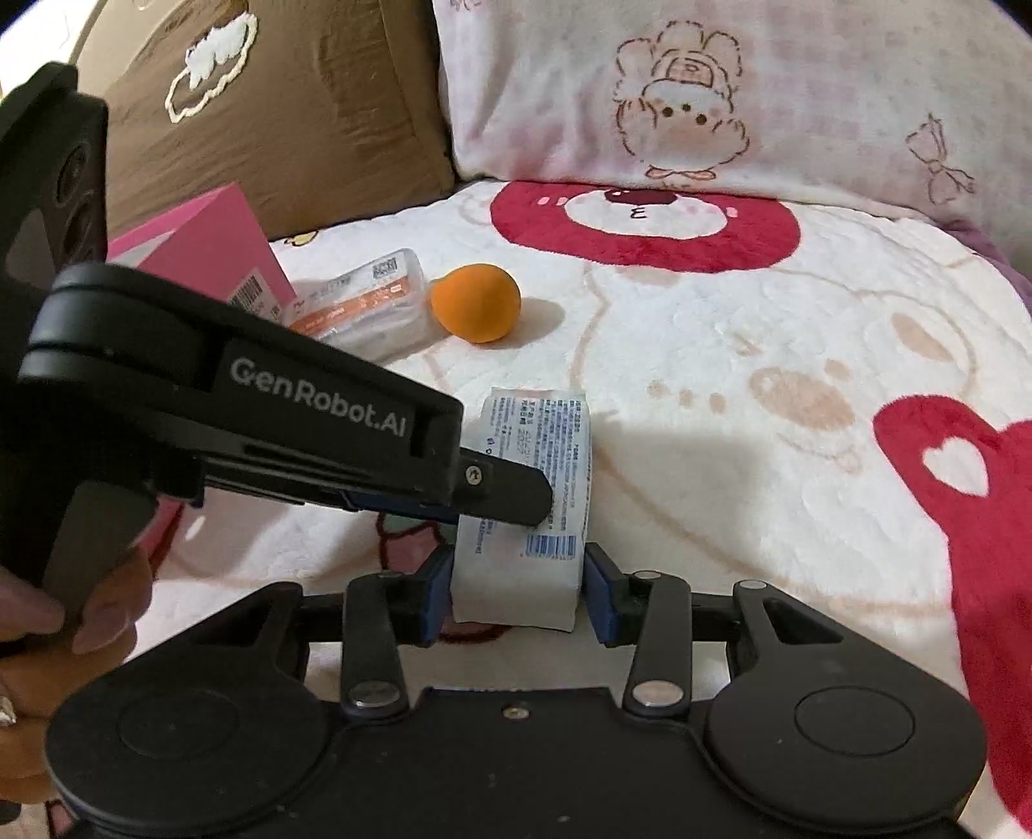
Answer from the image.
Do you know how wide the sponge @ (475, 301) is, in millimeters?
45
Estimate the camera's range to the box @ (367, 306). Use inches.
9.1
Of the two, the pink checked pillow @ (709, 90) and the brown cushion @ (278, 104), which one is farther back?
brown cushion
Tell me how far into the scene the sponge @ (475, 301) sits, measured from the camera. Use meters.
0.214
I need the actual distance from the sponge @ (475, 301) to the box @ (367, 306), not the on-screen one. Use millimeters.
60
